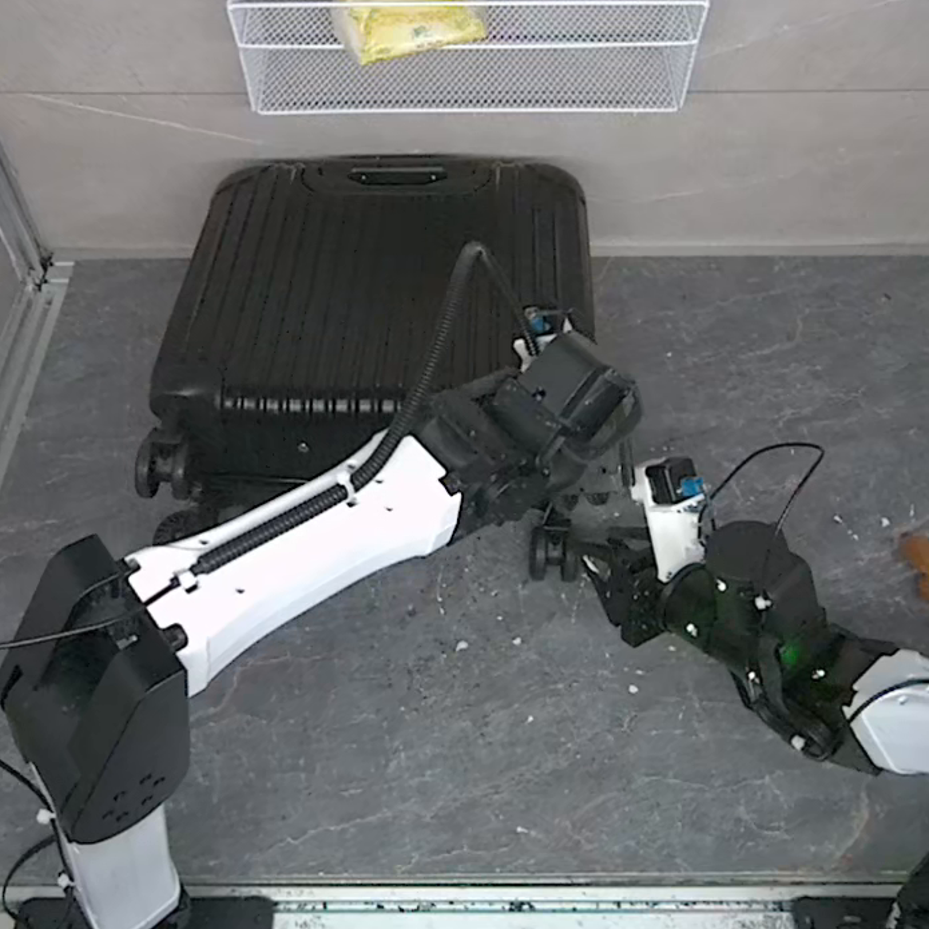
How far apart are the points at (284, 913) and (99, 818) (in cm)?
39.1
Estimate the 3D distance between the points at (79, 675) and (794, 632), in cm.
46.2
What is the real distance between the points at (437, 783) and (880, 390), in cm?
65.1
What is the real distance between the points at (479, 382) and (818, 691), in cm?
30.6
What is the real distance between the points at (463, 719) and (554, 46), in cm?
61.7
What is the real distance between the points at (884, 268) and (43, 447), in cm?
102.1
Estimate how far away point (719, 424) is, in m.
1.077
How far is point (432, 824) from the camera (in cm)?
81.8
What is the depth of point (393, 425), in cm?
55.4
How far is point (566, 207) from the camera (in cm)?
98.6
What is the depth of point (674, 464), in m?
0.774
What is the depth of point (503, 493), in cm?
57.3
